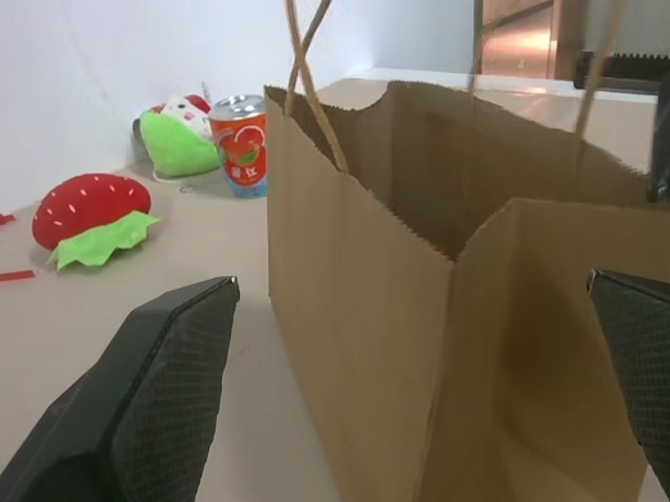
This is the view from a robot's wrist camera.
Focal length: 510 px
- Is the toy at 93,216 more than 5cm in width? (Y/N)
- Y
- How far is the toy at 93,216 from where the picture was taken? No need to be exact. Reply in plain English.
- The toy at 93,216 sits 41cm from the camera.
